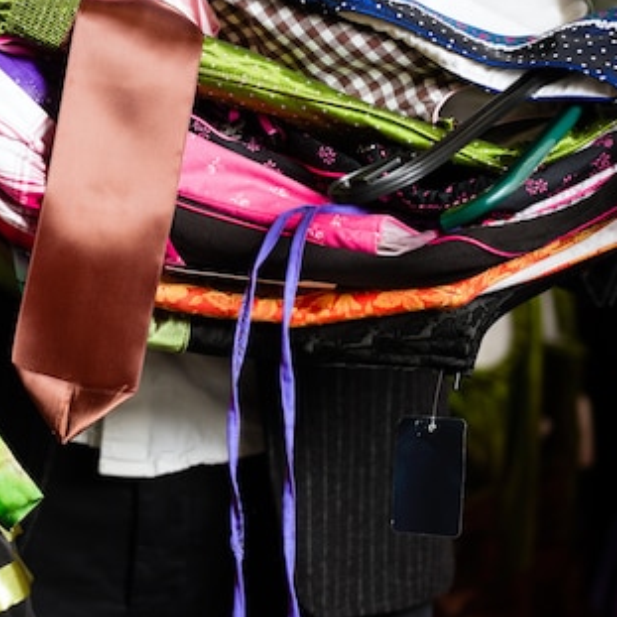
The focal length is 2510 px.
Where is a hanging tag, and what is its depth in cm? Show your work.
Position in the image: (429, 473)
Edges: (425, 532), (441, 375)
Size in the image = sqrt((441 - 425)**2 + (532 - 375)**2) = 158 px
True size ~ 9.2 cm
Distance = focal length * true size / size in the image = 2510 * 9.2 / 158 = 146.2 cm
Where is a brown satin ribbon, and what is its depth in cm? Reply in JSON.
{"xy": [98, 185], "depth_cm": 133.4}
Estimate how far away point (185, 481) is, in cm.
162.5
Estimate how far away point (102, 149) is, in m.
1.33
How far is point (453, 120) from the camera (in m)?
1.39
